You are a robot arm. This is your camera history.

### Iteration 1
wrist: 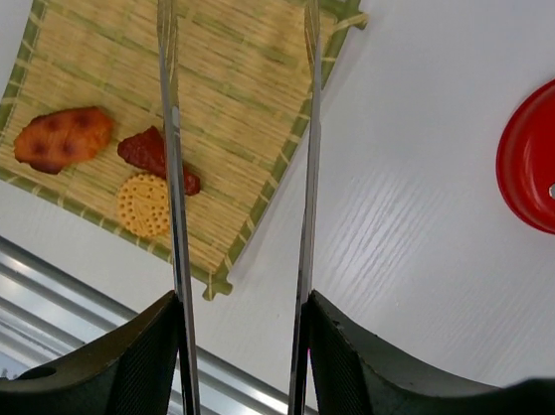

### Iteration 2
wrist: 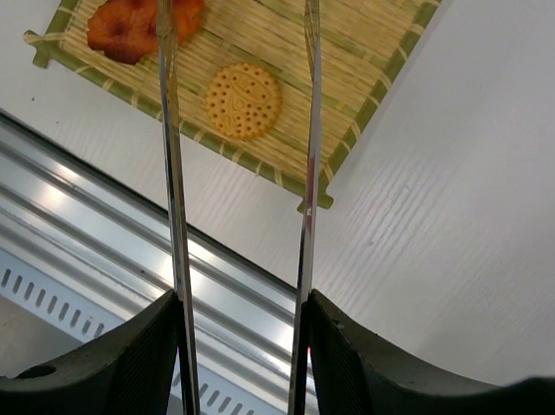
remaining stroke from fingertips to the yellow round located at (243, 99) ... 15 centimetres
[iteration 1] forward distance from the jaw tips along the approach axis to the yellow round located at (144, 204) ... 12 centimetres
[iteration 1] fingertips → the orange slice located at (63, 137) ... 20 centimetres
